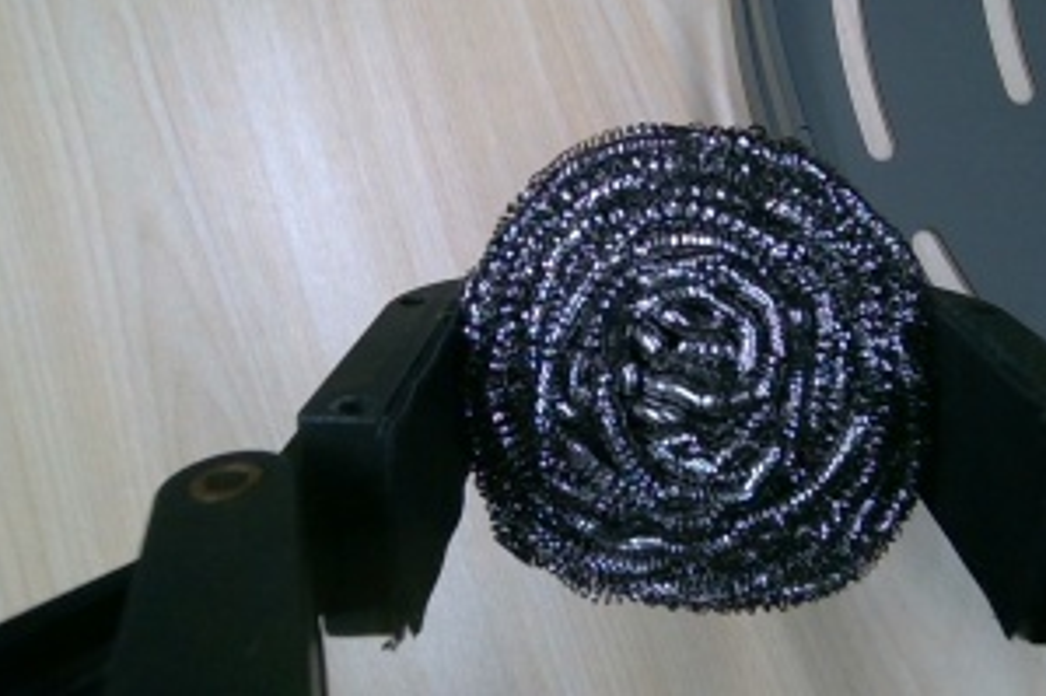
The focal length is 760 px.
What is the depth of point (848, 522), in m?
0.072
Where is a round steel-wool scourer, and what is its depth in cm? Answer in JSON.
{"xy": [697, 316], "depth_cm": 7.1}
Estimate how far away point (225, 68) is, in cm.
21.1
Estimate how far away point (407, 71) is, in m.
0.210
